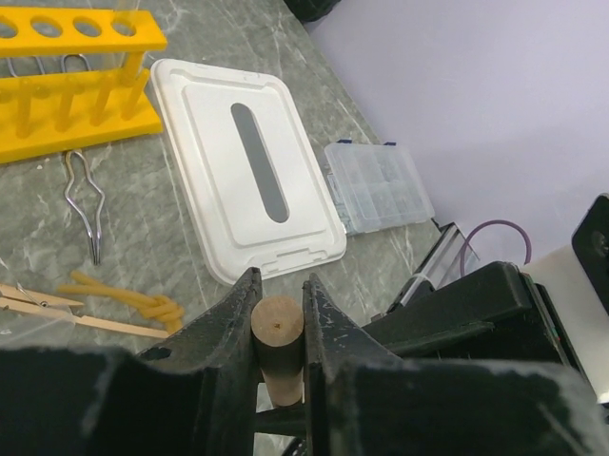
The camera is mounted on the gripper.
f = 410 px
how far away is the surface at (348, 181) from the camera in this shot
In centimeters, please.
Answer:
Around 58.9 centimetres
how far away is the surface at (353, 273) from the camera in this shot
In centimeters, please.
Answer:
Around 57.7 centimetres
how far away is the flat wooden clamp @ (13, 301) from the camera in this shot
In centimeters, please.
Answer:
Around 31.1 centimetres
